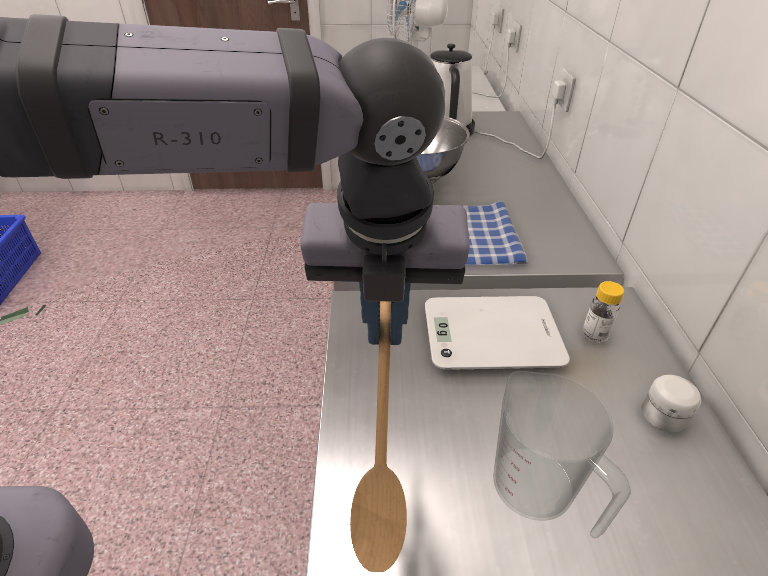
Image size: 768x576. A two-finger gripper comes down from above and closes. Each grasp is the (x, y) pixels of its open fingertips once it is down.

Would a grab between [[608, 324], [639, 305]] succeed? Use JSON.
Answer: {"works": false, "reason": "slips"}

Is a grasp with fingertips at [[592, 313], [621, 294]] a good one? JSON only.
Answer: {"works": true}

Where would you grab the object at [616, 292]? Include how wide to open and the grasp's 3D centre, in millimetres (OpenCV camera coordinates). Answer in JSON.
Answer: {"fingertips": [[586, 297], [625, 310]], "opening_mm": 61, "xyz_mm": [360, 26, 818]}

